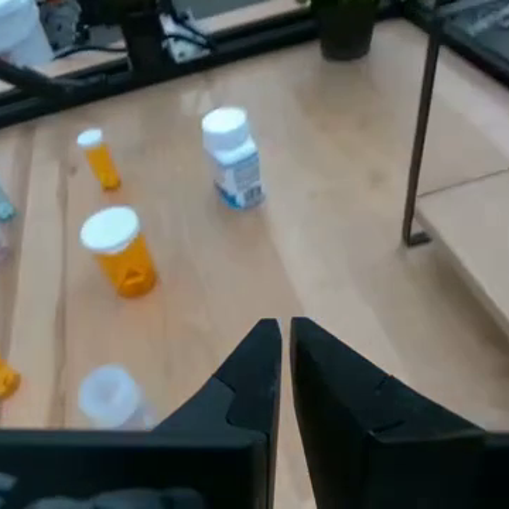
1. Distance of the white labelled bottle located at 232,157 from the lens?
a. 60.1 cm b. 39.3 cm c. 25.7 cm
b. 39.3 cm
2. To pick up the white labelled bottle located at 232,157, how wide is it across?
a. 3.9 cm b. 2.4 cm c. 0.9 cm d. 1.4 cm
a. 3.9 cm
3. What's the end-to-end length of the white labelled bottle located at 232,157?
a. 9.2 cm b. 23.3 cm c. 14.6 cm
a. 9.2 cm
